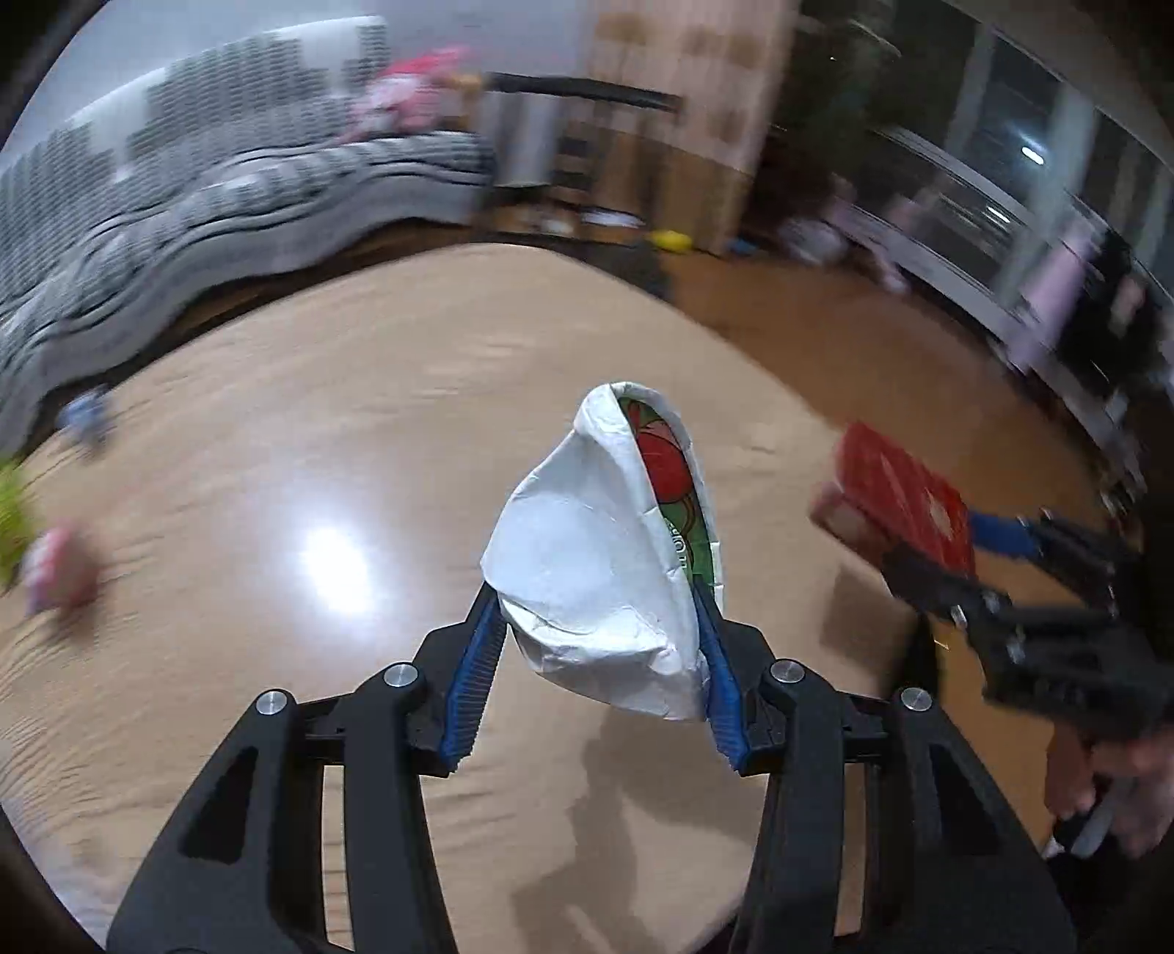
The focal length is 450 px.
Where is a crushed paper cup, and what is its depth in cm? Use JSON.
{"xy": [596, 548], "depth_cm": 9.9}
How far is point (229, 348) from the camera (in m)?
0.28
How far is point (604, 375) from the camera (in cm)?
30.5
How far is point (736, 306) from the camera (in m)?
1.39
